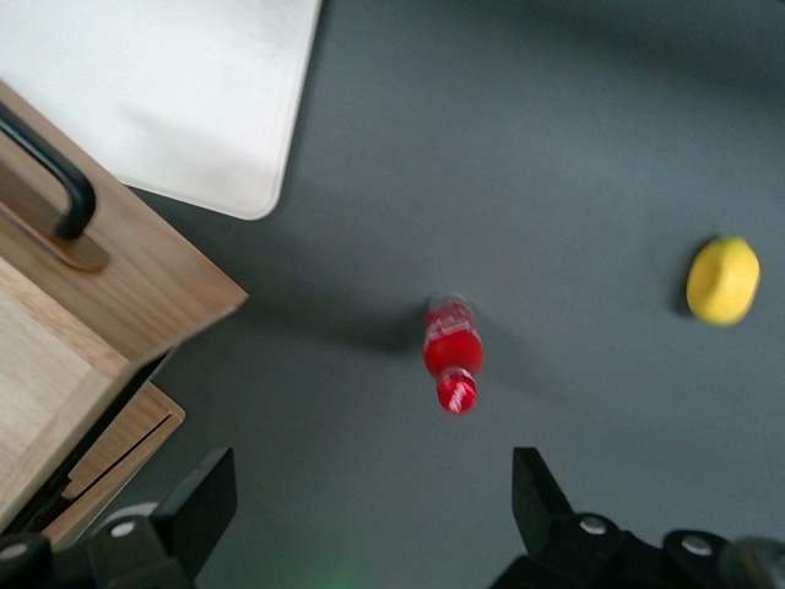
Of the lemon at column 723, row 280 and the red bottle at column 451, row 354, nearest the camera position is the red bottle.
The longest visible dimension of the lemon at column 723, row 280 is 8.9 cm.
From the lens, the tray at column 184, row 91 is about 47.9 cm away.
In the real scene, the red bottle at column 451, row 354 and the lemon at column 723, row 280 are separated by 27.8 cm, point to point.
